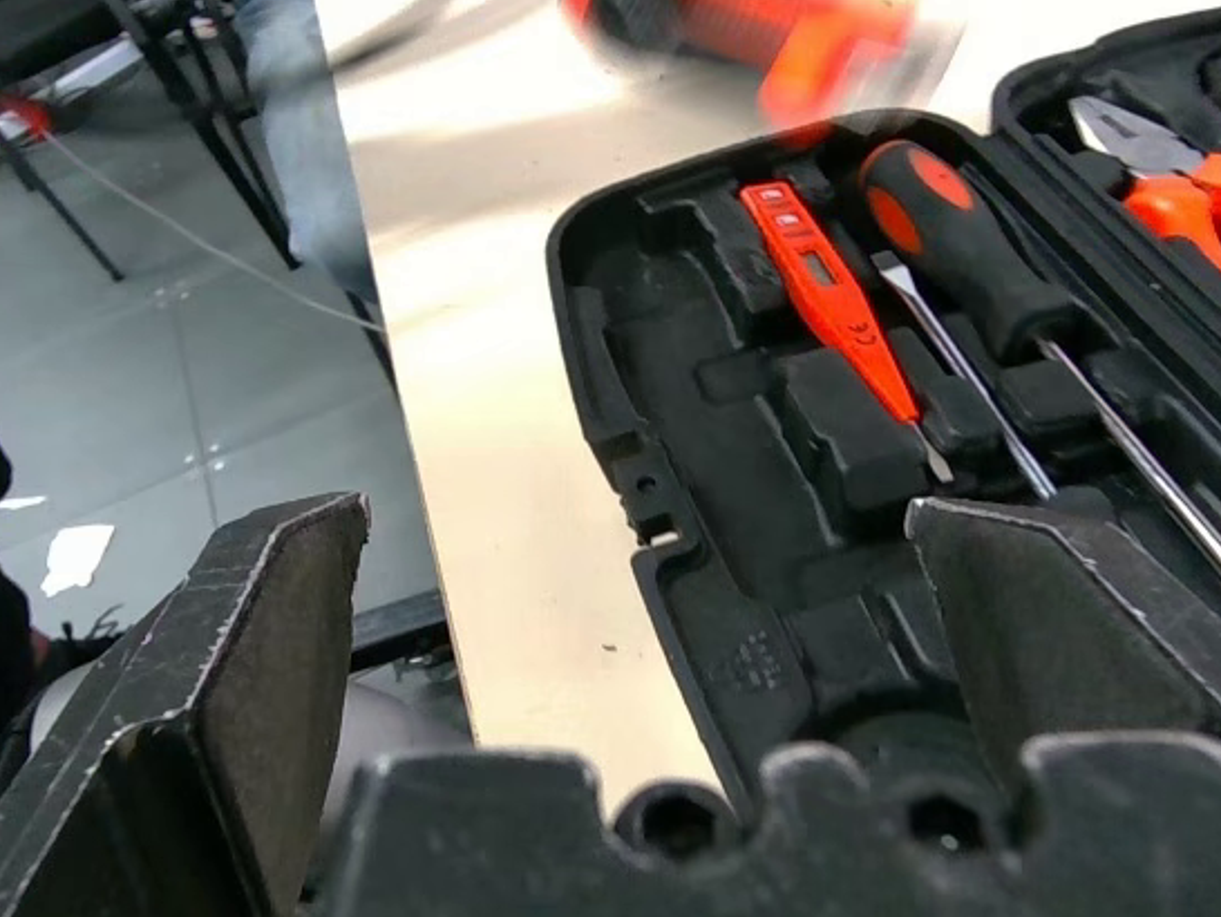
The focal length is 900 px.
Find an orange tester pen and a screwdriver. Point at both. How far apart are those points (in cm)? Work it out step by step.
Orange tester pen: at (830, 276), depth ≈ 25.4 cm
Screwdriver: at (994, 253), depth ≈ 24.4 cm
Difference in the image plane ≈ 4.3 cm
Depth difference = 25.4 − 24.4 = 1.0 cm
Straight-line distance = √(difference in the image plane² + depth difference²) = √(4.3² + 1.0²) = 4.4 cm
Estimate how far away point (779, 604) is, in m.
0.21
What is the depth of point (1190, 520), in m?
0.20
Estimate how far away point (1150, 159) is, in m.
0.26
